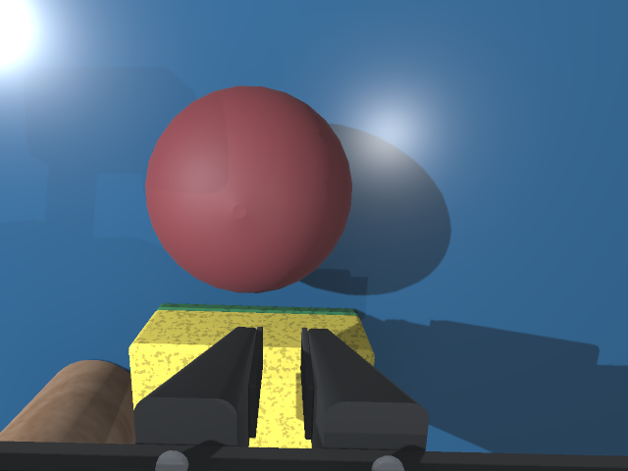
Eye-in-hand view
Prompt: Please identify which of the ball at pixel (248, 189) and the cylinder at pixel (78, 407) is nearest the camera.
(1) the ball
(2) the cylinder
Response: (1) the ball

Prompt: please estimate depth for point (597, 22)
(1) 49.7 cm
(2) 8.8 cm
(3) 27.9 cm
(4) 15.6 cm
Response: (4) 15.6 cm

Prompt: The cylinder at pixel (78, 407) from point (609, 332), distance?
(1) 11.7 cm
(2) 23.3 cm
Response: (2) 23.3 cm

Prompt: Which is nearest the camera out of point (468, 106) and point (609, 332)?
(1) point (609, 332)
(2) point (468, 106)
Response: (2) point (468, 106)

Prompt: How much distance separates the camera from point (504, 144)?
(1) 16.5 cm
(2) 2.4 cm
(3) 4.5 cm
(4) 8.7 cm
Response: (1) 16.5 cm

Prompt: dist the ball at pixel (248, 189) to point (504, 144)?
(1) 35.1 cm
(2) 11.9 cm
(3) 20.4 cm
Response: (2) 11.9 cm

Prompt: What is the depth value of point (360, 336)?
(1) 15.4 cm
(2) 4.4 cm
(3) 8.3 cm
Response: (1) 15.4 cm

